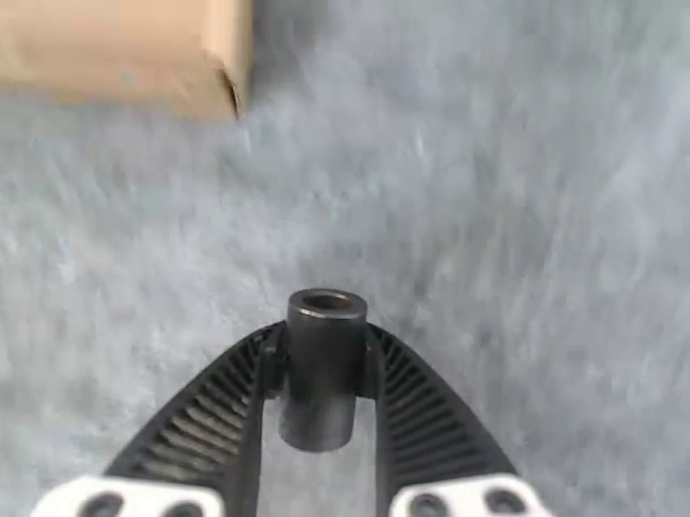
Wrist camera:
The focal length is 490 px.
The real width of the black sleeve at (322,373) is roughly 0.020 m.
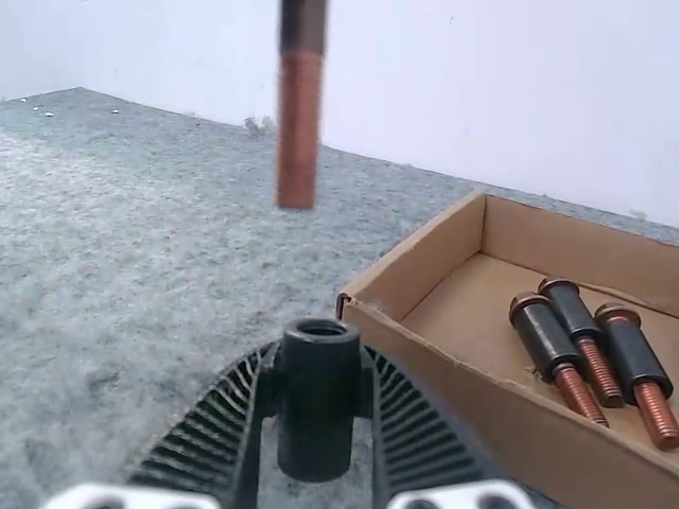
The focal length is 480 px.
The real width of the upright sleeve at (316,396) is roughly 0.021 m.
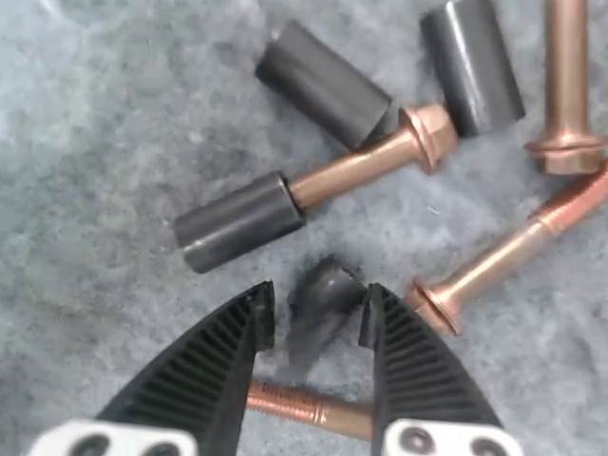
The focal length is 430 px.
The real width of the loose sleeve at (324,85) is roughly 0.018 m.
